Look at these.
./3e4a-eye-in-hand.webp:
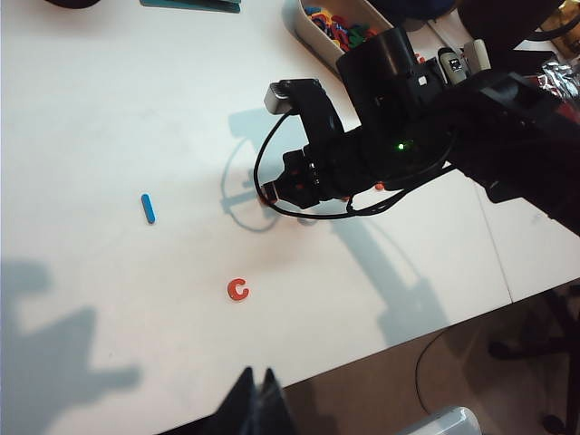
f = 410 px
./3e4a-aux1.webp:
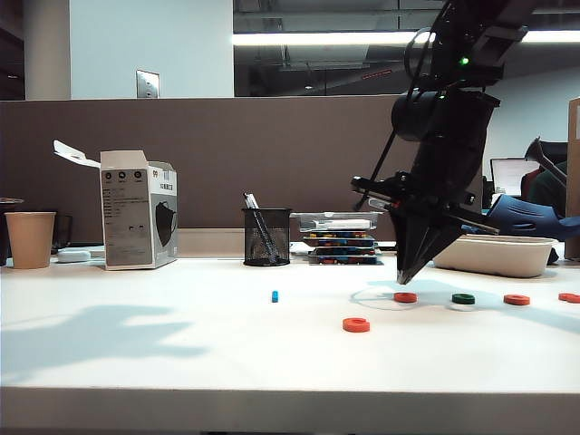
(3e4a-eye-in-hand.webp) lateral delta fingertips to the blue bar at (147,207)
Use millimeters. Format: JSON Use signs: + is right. {"right_mm": -152}
